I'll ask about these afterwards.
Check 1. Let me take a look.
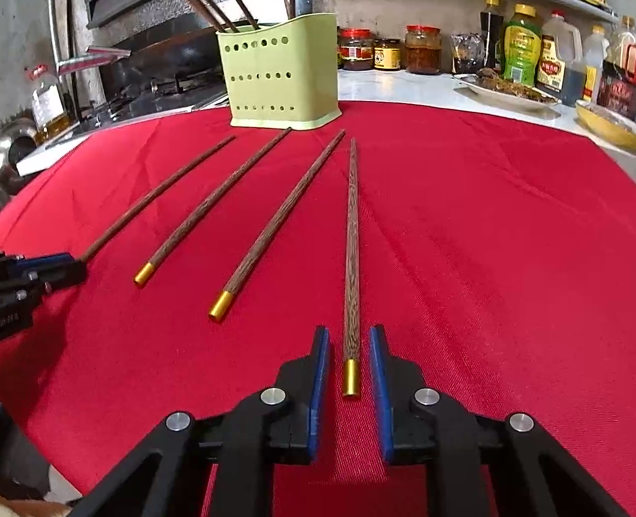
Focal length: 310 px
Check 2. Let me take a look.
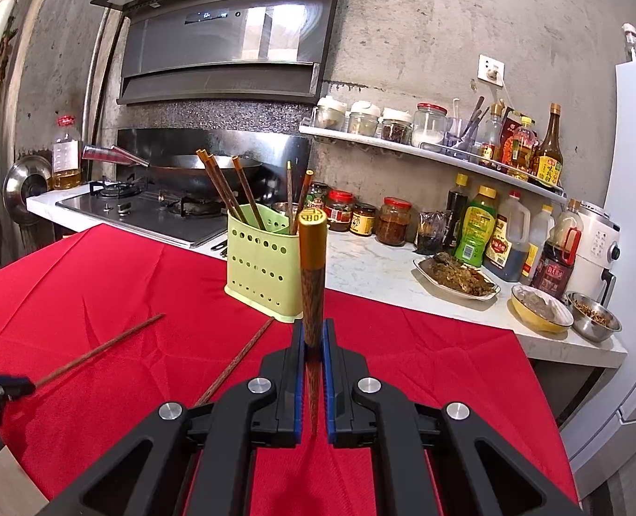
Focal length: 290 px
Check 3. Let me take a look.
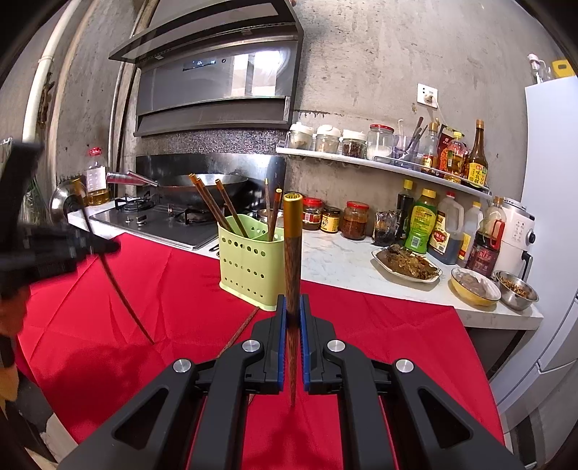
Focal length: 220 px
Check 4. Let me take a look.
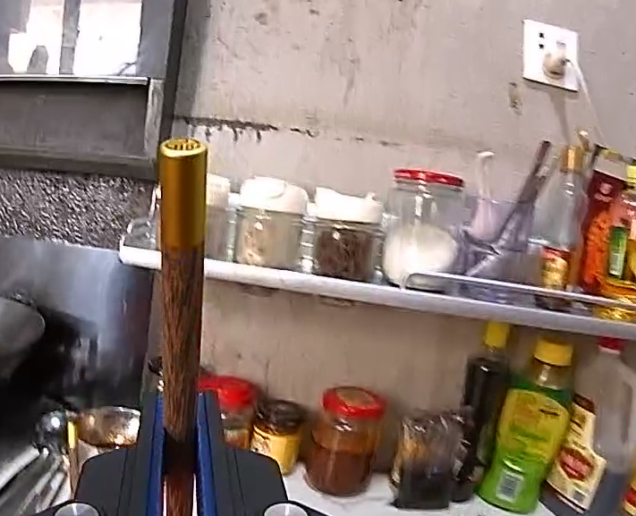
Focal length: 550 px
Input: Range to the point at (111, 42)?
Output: 65.2 centimetres.
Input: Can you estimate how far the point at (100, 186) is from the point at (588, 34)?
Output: 75.1 centimetres.
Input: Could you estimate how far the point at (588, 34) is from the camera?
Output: 69.3 centimetres.
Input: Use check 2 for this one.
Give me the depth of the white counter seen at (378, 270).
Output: 64.2 centimetres.
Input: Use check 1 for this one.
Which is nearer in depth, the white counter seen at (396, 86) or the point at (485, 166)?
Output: The point at (485, 166).
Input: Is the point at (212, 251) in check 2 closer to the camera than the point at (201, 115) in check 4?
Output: Yes.
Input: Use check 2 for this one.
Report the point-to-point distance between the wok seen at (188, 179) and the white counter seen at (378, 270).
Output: 50.5 centimetres.
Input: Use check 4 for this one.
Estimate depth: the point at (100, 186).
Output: 73.1 centimetres.
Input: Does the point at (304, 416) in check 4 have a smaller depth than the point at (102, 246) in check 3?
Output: No.
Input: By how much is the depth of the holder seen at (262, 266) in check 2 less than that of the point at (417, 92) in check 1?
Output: 9.3 centimetres.
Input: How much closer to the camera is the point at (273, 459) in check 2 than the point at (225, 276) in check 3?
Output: 20.9 centimetres.
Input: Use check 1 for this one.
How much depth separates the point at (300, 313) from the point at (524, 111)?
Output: 25.8 centimetres.
